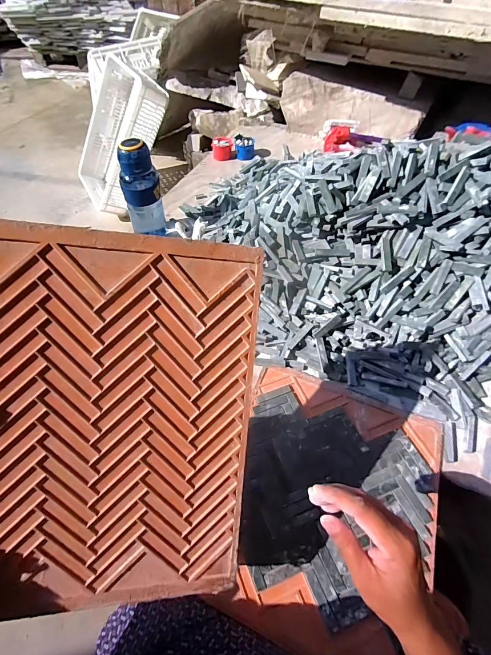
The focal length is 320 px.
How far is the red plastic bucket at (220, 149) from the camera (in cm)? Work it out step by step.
Opposite edges: (222, 136), (222, 161)
Real size: about 8.2 cm
Size in the image = 161 - 136 = 25 px
Depth = focal length * real size / size in the image = 320 * 8.2 / 25 = 105.0 cm
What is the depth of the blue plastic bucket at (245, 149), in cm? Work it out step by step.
Opposite edges: (242, 135), (242, 161)
Real size: about 8.3 cm
Size in the image = 161 - 135 = 26 px
Depth = focal length * real size / size in the image = 320 * 8.3 / 26 = 102.2 cm
